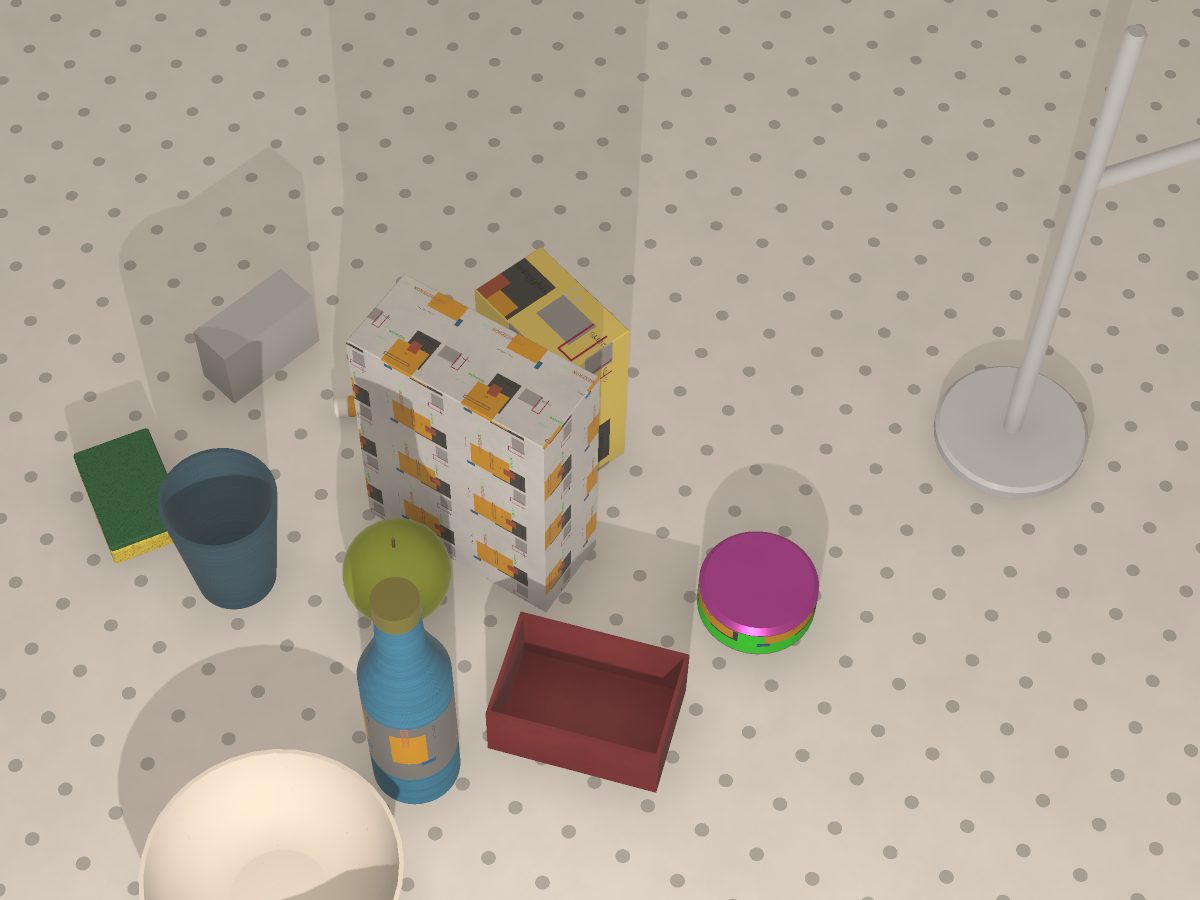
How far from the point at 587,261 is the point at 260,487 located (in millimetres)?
357

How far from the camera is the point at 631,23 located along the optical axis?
1.860 meters

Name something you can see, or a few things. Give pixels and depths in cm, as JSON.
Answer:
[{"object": "cup", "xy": [221, 515], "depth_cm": 154.1}, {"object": "box", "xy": [478, 439], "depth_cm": 140.4}]

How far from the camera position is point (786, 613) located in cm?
150.6

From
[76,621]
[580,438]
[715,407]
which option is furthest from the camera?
[715,407]

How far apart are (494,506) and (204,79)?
1.843 ft

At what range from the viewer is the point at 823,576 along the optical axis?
5.129 ft

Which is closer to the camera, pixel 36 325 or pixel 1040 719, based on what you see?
pixel 1040 719

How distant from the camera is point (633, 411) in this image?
1.640 metres

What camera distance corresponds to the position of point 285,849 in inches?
56.63

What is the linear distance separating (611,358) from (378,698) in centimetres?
30.5

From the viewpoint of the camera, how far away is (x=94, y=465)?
1577mm

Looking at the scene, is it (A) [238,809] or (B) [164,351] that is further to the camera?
(B) [164,351]

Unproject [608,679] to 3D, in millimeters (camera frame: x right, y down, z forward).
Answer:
(6, 161, 1512)

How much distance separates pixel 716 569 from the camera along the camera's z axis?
152.5cm

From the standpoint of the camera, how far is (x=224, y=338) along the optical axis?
1601 mm

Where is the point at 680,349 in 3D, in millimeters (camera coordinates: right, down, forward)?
(62, -78, 1672)

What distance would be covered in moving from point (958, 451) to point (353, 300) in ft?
1.582
